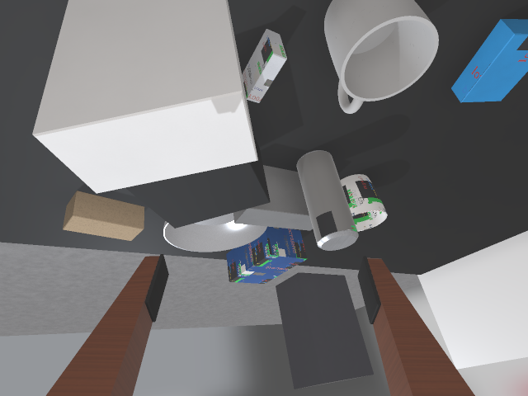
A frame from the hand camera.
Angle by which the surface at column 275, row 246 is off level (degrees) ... 90 deg
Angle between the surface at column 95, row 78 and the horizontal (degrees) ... 90 deg
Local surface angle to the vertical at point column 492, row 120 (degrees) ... 90 deg
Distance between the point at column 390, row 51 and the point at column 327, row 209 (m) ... 0.187 m
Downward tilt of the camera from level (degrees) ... 31 deg
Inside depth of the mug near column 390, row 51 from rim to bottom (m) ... 0.062 m
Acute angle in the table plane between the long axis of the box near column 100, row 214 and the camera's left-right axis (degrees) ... 42 deg
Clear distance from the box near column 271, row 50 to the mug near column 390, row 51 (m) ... 0.039 m
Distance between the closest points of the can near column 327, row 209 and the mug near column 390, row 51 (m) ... 0.112 m
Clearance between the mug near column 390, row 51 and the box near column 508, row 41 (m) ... 0.110 m
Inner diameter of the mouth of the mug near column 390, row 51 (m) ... 0.073 m
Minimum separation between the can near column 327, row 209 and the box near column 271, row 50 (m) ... 0.150 m
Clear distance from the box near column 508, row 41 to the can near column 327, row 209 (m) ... 0.166 m
